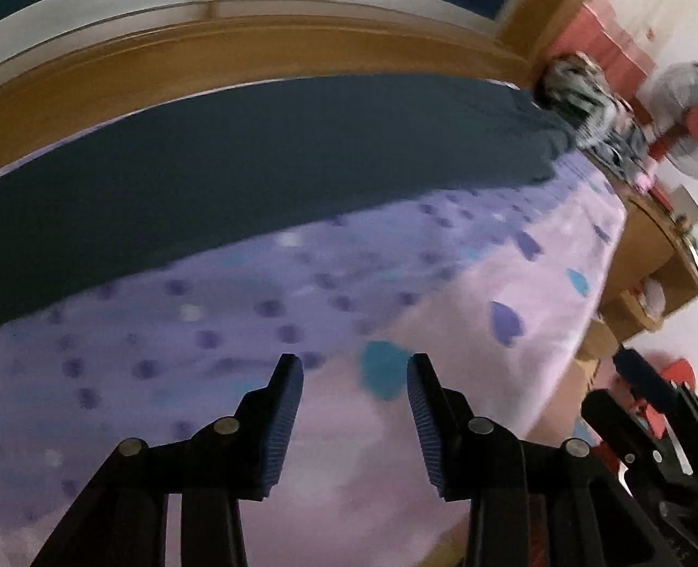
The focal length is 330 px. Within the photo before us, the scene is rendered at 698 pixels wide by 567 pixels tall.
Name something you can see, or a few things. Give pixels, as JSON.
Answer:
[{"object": "fan", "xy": [697, 130]}]

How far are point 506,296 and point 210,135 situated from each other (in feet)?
0.943

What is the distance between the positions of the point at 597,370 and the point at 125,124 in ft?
6.552

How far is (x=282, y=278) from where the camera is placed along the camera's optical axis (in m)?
0.210

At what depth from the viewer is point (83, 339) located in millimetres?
148

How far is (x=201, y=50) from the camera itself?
0.770 ft

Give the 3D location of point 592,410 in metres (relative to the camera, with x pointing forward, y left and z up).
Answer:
(0.110, -0.107, -0.057)

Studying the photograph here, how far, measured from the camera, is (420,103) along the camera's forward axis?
37.4 cm

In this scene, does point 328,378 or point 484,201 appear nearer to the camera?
point 328,378

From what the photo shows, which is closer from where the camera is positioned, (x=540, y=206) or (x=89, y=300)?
(x=89, y=300)

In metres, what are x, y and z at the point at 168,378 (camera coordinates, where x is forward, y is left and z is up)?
(0.157, 0.098, -0.052)

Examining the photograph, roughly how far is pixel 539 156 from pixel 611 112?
0.533 metres

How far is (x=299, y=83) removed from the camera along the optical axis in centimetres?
31.1

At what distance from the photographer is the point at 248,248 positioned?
214mm

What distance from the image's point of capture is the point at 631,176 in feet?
2.307

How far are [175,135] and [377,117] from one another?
0.690 feet

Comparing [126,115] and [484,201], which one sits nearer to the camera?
[126,115]

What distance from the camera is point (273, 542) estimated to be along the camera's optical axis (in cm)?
13.1
